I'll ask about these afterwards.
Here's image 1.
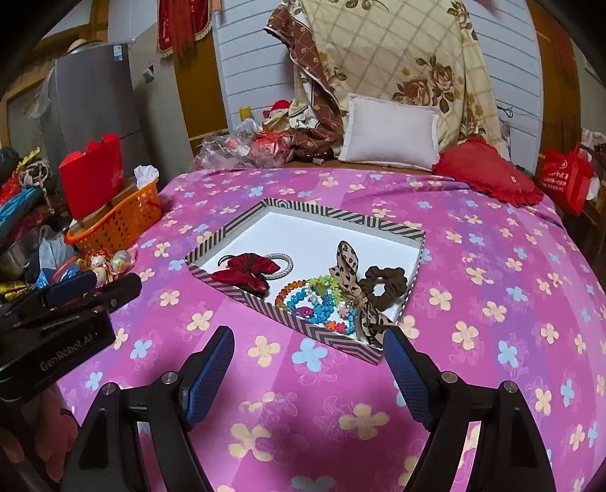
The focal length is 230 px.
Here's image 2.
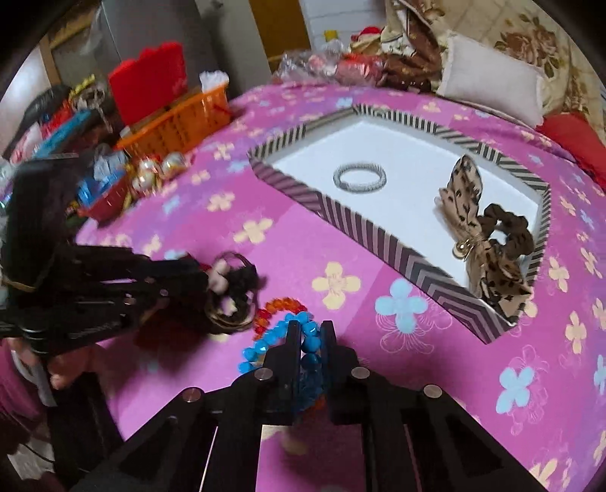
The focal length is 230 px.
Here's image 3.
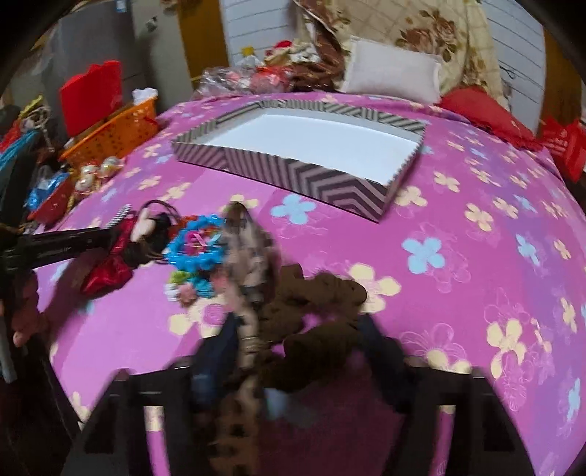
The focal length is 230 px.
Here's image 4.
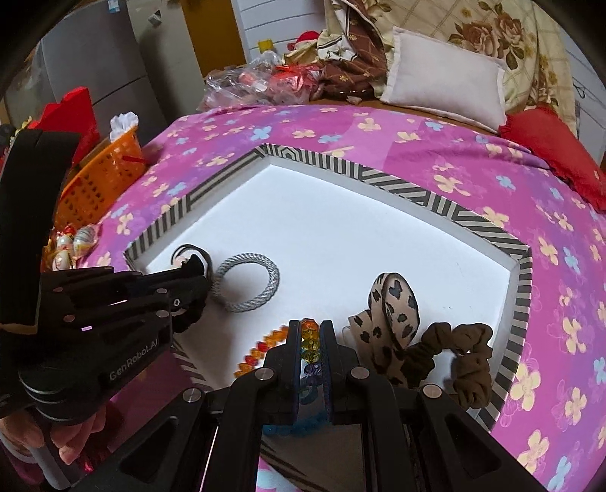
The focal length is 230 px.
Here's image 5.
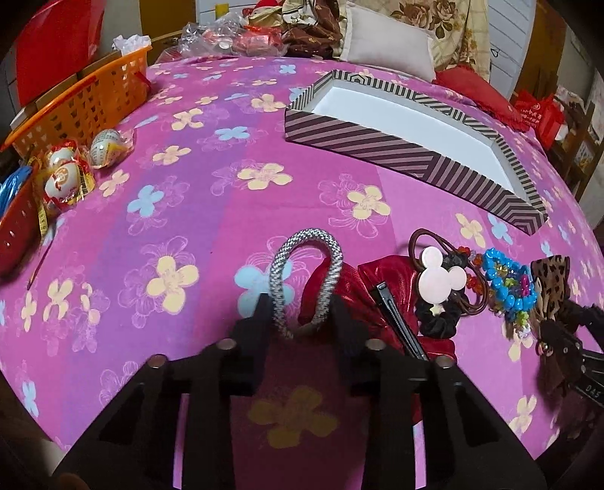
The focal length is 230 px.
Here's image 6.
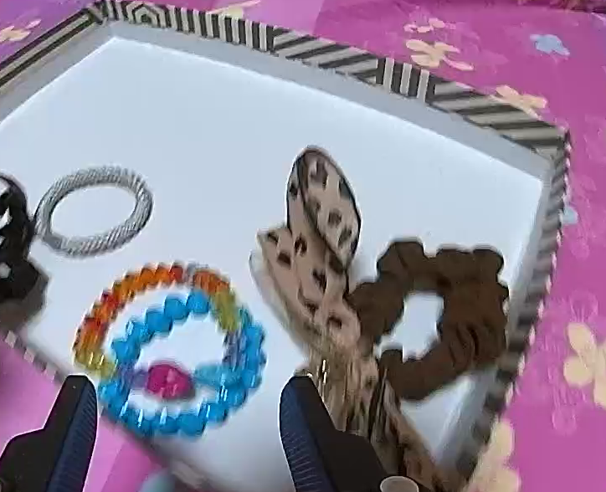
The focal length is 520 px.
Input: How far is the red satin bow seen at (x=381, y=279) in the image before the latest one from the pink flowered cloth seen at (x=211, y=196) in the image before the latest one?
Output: 0.141 m.
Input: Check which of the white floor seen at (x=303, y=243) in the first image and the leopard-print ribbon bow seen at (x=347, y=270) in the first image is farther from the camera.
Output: The white floor.
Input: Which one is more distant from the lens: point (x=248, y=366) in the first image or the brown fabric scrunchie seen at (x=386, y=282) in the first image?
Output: The brown fabric scrunchie seen at (x=386, y=282) in the first image.
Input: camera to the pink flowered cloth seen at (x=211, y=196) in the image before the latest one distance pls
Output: 0.176 m.
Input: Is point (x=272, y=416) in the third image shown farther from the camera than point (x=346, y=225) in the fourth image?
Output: No.
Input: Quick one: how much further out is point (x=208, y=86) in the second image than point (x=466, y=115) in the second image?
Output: 0.080 m.
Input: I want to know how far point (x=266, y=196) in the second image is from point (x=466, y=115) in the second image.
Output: 0.461 m.
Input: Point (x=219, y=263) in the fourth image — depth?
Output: 0.211 m.
